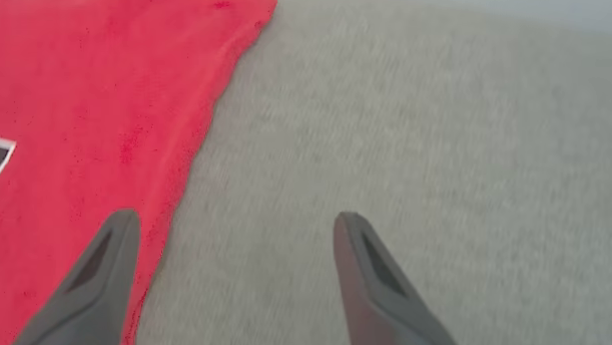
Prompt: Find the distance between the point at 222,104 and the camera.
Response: About 0.28 meters

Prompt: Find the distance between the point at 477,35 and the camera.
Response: About 0.33 meters

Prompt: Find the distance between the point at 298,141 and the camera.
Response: About 0.27 meters

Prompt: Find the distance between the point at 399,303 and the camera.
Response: About 0.09 meters

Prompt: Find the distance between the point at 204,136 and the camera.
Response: About 0.27 meters

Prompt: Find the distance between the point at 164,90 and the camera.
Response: About 0.28 meters

